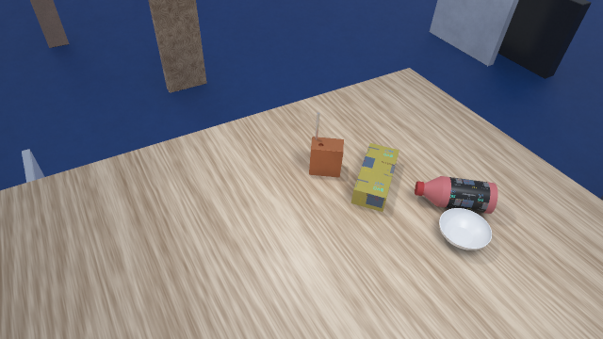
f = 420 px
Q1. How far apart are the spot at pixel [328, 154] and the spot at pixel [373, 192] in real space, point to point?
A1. 127 mm

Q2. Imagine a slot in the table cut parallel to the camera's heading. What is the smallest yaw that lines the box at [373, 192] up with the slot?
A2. 17°

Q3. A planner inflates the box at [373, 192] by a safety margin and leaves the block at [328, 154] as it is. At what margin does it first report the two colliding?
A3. 43 mm

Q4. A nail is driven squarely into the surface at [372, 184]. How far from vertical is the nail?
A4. 0°

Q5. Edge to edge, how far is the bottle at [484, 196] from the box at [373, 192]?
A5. 51 mm

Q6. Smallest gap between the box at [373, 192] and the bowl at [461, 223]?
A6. 110 mm

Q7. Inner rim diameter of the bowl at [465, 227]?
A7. 97 mm

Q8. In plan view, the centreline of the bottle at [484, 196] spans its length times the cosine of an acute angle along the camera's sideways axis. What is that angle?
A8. 9°

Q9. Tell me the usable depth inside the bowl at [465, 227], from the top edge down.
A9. 26 mm

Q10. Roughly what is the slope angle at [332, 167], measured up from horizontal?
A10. 90°

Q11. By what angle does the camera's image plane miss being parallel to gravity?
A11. 43°

